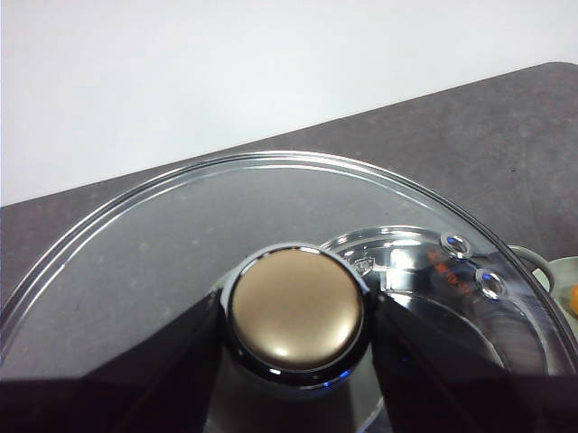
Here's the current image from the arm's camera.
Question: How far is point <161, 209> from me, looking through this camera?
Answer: 19.1cm

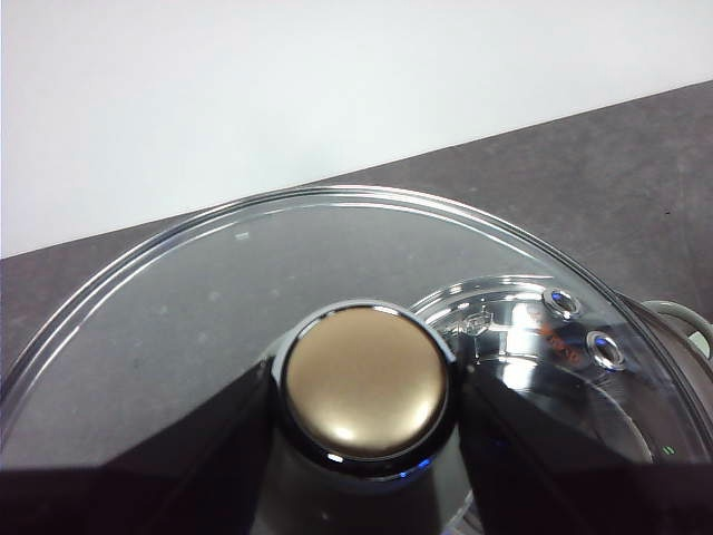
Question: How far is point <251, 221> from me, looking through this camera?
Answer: 19.9cm

